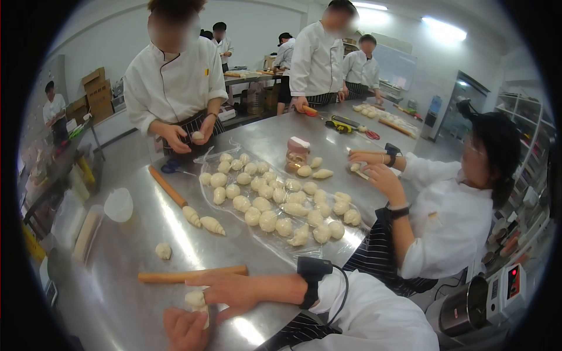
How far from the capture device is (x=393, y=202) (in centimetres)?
46.2

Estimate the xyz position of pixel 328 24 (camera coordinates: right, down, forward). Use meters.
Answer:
(0.282, -1.089, 0.894)

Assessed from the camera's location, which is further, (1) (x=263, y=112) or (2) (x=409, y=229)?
(1) (x=263, y=112)

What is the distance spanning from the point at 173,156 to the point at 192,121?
0.572 feet

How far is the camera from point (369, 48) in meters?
1.359

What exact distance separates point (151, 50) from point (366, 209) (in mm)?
1000

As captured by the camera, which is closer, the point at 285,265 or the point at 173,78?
the point at 285,265

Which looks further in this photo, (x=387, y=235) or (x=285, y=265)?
(x=387, y=235)

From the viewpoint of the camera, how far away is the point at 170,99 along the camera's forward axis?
1.821ft

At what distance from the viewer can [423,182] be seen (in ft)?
1.987

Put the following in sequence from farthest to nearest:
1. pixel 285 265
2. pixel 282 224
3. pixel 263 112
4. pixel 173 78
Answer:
pixel 263 112
pixel 173 78
pixel 282 224
pixel 285 265

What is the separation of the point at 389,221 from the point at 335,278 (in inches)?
10.33

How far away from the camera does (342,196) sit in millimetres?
571

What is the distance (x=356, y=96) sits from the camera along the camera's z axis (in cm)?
185.4

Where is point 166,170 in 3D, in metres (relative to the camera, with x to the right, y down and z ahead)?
(-0.480, -0.030, 0.589)

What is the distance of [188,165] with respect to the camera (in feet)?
2.096

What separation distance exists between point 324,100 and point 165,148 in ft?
3.688

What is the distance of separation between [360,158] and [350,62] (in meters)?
1.496

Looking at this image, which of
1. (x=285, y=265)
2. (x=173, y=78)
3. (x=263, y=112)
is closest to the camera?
(x=285, y=265)

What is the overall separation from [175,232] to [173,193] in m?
0.152

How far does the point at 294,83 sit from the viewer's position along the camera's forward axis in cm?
107.6

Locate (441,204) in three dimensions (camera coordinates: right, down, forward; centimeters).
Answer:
(45.5, 7.9, 38.1)

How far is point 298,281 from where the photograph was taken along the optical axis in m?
0.315
